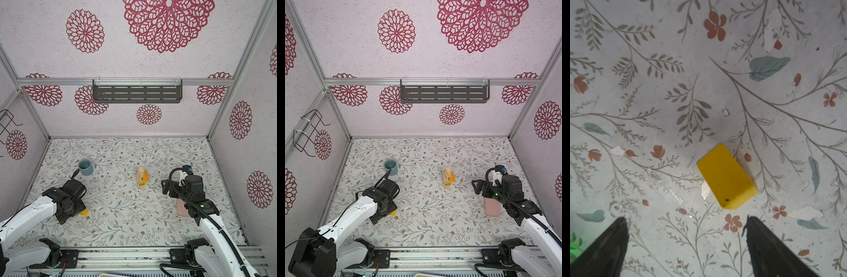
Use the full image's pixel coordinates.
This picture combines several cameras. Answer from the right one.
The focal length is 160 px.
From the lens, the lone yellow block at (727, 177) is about 5 inches away.
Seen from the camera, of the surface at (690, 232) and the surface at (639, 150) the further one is the surface at (690, 232).
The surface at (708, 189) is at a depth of 6 inches.
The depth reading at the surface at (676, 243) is 6 inches.
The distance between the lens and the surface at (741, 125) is 5 inches.
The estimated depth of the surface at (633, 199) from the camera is 6 inches.
